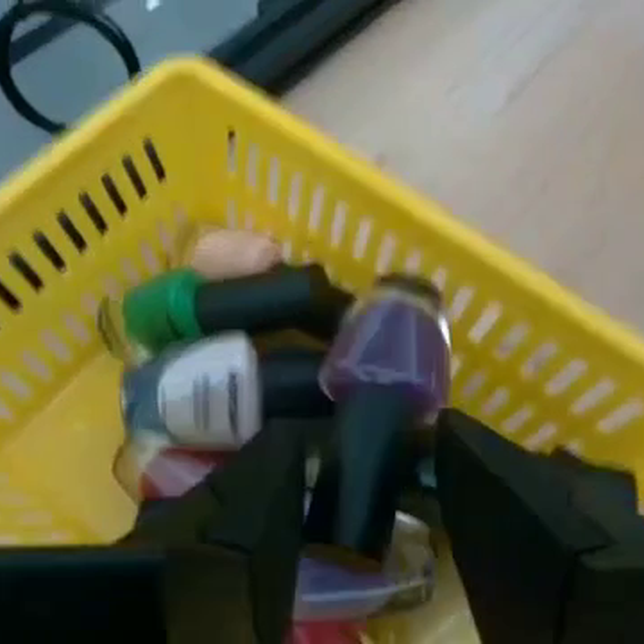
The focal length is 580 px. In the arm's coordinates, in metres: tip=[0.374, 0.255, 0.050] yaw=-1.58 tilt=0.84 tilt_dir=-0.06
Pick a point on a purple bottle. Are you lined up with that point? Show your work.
Purple bottle: pixel (381, 374)
Where the gripper would land if it went straight down: (365, 436)
Gap right in the picture ~ 0.004 m
Gap up in the picture ~ 0.012 m
Picture right, in the arm's axes = (cos(yaw), sin(yaw)) = (cos(-1.58), sin(-1.58)) = (-0.009, -1.000)
Picture up, in the arm's axes = (-sin(yaw), cos(yaw)) = (1.000, -0.009)
Move = gap right * picture right + gap up * picture up = 0.004 * (-0.009, -1.000) + 0.012 * (1.000, -0.009) = (0.012, -0.004) m
Target = tip + move = (0.374, 0.255) + (0.012, -0.004) = (0.386, 0.251) m
Length of the move = sqrt(0.012**2 + (-0.004)**2) = 0.013 m
Lined up (within 0.02 m)? 0.013 < 0.02, so yes
